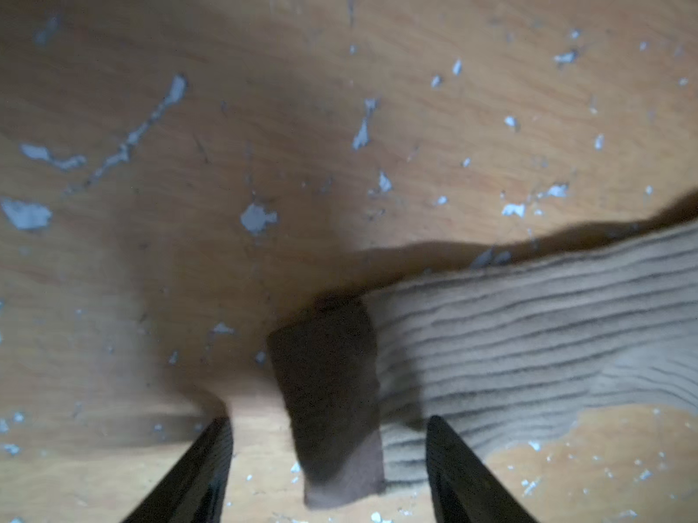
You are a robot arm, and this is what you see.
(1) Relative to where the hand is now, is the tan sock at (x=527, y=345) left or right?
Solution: The answer is right.
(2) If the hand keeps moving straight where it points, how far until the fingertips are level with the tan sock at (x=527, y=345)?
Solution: Around 0.024 m to go.
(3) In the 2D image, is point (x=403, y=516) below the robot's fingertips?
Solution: Yes.
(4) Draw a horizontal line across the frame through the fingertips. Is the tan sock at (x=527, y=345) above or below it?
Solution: In the frame, the tan sock at (x=527, y=345) is above the fingertips.
